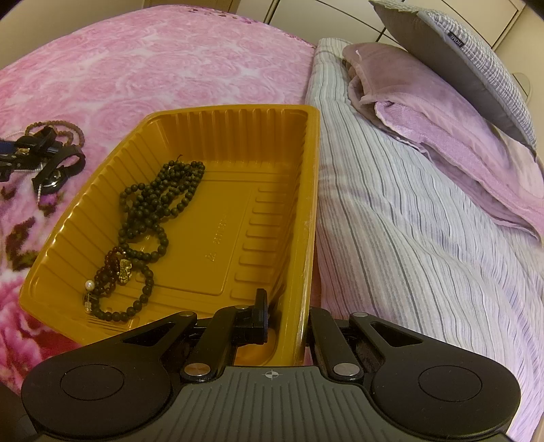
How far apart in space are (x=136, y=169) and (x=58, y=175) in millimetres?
104

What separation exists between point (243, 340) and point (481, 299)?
22.8cm

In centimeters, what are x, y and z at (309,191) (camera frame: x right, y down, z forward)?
(2.4, -2.7, 15.8)

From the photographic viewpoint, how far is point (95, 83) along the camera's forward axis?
1.112 feet

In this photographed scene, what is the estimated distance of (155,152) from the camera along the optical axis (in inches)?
10.88

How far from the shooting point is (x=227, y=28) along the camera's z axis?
2.391ft

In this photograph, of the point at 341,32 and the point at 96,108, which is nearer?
the point at 96,108

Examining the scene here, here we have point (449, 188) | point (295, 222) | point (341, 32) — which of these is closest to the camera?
point (295, 222)

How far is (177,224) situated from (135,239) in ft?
0.150

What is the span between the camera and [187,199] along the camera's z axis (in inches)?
9.72

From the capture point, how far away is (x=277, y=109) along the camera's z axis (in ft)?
0.812

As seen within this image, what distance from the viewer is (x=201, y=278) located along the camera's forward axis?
197mm

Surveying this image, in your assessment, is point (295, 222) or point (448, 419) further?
point (295, 222)

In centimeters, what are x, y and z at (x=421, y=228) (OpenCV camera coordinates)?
(15.0, -0.7, 22.4)

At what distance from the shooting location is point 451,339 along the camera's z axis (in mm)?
137

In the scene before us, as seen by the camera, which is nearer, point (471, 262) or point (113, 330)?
point (113, 330)

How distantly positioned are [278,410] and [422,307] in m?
0.152

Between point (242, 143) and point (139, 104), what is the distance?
0.234 m

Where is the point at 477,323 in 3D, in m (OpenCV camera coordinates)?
(0.179, 0.076, 0.156)

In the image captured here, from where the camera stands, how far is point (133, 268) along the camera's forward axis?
0.203 metres

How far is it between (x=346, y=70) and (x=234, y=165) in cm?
52.2

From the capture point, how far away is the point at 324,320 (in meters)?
0.091

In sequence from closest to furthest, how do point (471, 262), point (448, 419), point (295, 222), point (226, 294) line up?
point (448, 419) < point (295, 222) < point (226, 294) < point (471, 262)
